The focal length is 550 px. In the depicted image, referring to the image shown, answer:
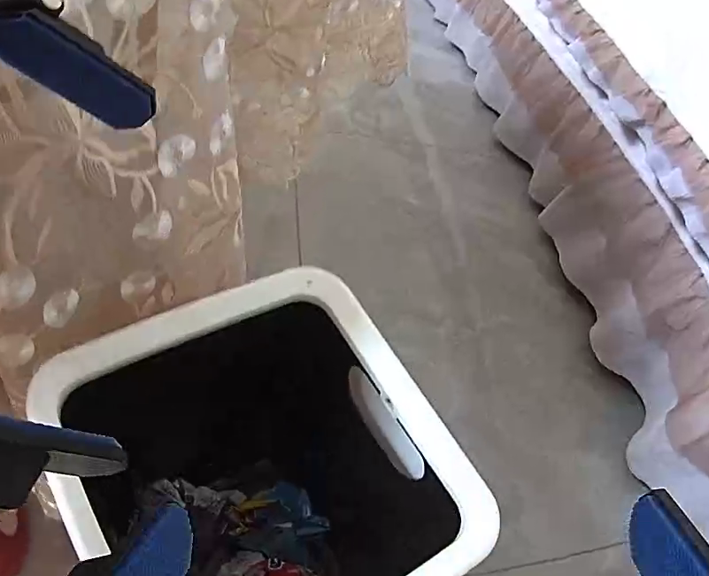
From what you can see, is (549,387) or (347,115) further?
(347,115)

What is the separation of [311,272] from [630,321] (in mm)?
511

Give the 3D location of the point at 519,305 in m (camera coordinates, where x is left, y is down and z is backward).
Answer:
(-0.244, 0.024, -0.785)

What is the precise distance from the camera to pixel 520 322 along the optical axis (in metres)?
0.765

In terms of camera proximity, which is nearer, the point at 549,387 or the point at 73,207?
the point at 73,207

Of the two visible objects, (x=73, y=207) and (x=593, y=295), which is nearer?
(x=73, y=207)

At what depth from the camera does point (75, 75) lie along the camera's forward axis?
0.421 feet

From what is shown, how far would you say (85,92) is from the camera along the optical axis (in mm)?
134

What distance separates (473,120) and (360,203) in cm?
41.1

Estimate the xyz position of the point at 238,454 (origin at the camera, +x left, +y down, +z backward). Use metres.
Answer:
(0.110, 0.152, -0.483)

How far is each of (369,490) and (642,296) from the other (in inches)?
18.83

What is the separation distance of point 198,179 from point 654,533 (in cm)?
27.6

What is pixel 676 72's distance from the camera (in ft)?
1.896

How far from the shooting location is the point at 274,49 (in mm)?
371

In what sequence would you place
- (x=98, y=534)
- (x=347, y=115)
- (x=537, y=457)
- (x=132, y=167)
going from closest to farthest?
(x=98, y=534) → (x=132, y=167) → (x=537, y=457) → (x=347, y=115)

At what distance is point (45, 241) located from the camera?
0.230m

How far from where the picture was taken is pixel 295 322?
0.349 m

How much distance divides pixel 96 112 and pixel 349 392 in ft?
0.826

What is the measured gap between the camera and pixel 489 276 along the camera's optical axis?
807 millimetres

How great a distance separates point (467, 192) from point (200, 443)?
665 millimetres

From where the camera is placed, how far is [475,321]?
74.4 centimetres

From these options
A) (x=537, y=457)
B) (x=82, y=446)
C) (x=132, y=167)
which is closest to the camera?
(x=82, y=446)

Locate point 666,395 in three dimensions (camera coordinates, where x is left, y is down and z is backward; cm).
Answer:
(-38.9, 12.7, -59.3)
